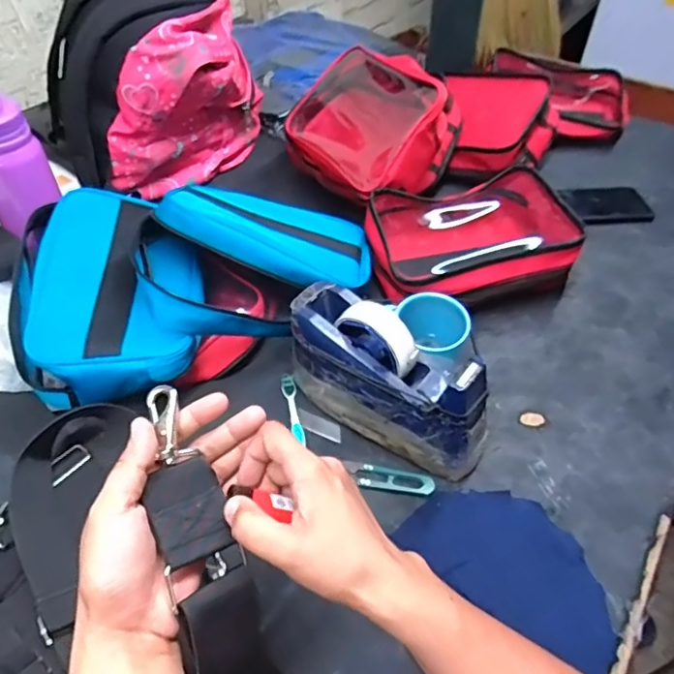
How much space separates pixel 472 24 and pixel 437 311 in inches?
26.52

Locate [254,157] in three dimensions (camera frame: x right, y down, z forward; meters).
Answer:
(-0.136, -0.295, 0.899)

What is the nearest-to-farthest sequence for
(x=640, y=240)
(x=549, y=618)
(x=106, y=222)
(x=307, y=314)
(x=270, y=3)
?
(x=549, y=618), (x=307, y=314), (x=106, y=222), (x=640, y=240), (x=270, y=3)

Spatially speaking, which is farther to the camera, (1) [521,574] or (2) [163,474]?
(1) [521,574]

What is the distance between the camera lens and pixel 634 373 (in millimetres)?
604

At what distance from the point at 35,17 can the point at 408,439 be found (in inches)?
42.51

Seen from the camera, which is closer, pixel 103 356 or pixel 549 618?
pixel 549 618

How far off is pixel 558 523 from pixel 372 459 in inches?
6.90

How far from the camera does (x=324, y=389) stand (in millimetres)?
548

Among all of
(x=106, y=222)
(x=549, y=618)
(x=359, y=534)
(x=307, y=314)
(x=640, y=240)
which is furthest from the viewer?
(x=640, y=240)

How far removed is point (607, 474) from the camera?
52.4 cm

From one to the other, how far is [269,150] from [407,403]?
57.6 centimetres

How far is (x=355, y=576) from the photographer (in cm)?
30.6

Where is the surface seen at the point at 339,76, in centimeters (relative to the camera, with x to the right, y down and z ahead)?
(0.4, -39.5, 83.2)

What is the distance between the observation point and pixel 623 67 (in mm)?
1685

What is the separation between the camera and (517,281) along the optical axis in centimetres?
64.4

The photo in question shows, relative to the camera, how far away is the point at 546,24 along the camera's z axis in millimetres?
1573

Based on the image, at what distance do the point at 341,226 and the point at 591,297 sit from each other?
0.33 meters

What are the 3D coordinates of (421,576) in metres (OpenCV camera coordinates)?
(0.050, 0.141, 0.322)

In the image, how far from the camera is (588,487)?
1.683ft

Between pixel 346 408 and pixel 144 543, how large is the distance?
27.8 cm

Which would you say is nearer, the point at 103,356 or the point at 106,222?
the point at 103,356

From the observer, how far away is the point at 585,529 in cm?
48.3
